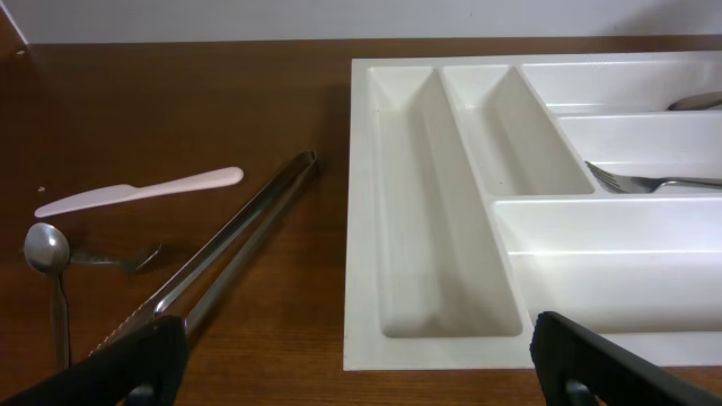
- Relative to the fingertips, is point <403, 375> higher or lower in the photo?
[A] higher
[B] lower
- B
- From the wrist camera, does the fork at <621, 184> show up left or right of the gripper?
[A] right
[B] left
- A
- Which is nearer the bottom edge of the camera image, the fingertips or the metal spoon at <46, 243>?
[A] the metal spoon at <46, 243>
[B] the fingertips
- B
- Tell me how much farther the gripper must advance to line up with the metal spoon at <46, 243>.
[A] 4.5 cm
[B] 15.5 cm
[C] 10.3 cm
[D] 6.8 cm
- B
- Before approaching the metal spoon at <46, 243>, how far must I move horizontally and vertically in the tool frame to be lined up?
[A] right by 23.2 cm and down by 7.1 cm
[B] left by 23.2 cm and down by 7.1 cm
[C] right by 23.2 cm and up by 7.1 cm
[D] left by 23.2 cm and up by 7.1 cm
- B
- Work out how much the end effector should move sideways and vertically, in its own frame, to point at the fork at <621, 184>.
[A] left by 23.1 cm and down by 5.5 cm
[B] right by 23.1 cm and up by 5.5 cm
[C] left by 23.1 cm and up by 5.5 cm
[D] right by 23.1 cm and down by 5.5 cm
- D
